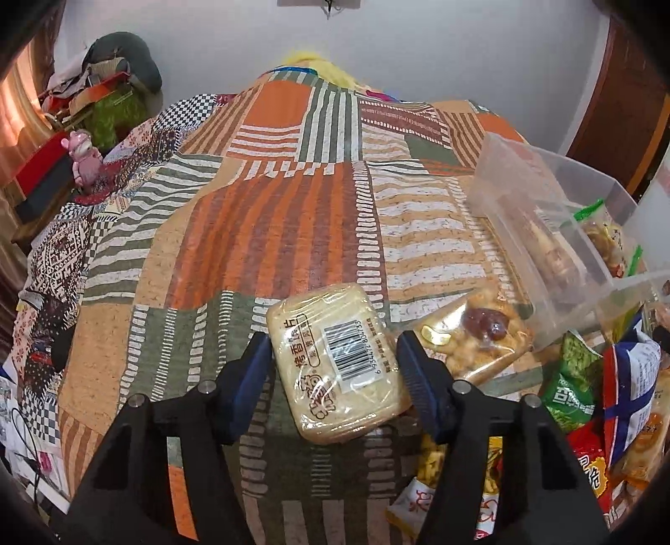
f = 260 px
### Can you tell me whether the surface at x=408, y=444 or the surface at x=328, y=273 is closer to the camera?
The surface at x=408, y=444.

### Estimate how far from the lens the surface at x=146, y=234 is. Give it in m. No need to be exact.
0.21 m.

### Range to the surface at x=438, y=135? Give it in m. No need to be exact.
0.45 m.

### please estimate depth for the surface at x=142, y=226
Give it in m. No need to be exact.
0.22 m.

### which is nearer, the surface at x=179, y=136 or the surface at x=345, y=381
The surface at x=345, y=381.

